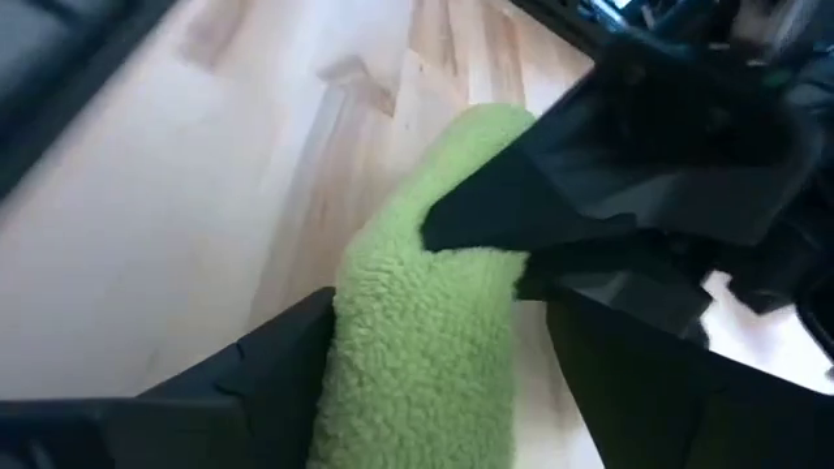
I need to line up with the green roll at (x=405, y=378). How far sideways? Left: 0.5 inches.
